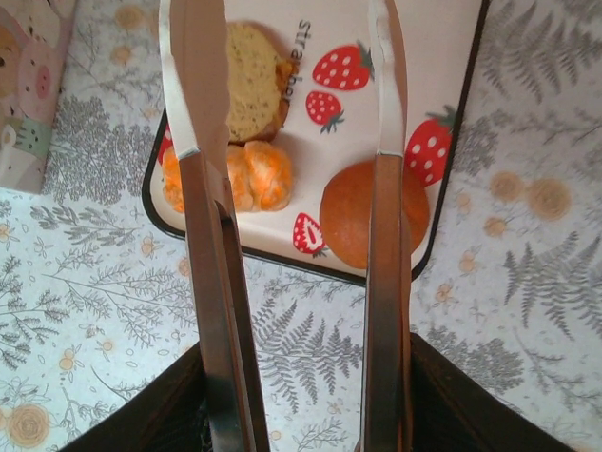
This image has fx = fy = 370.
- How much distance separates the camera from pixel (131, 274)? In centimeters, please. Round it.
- Approx. 35 centimeters.
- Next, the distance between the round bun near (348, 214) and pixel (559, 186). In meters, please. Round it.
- Approx. 0.21 meters.
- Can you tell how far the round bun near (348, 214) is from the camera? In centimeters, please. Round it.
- Approx. 30 centimeters.
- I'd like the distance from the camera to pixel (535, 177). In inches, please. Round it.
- Approx. 14 inches.
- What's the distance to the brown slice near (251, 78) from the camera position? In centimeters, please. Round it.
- Approx. 33 centimeters.
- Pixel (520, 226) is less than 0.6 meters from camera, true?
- Yep.
